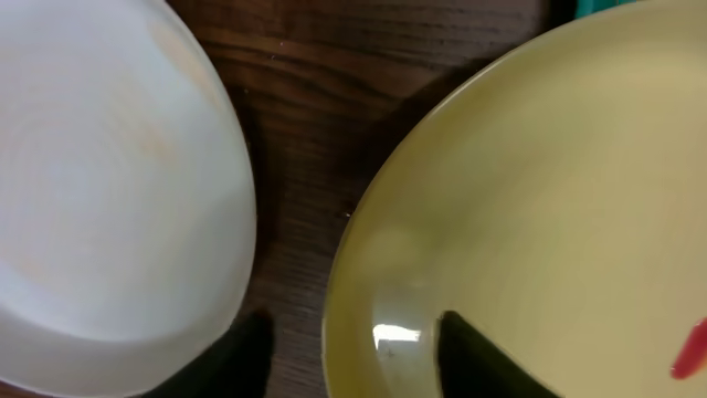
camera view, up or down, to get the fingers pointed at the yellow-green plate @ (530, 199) up
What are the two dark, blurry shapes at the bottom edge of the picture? They look like the tips of the gripper's fingers.
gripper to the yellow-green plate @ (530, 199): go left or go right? right
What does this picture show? It shows a close view from above of a white dish and a yellowish dish on a dark wooden surface, with gripper tips in front.
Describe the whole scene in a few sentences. Two round dishes, one white and one pale yellow, sit on a dark brown wooden surface. Two dark gripper tips reach in from the bottom edge, and a small red shape shows on the yellow dish at the right. A bit of something teal is visible at the top edge.
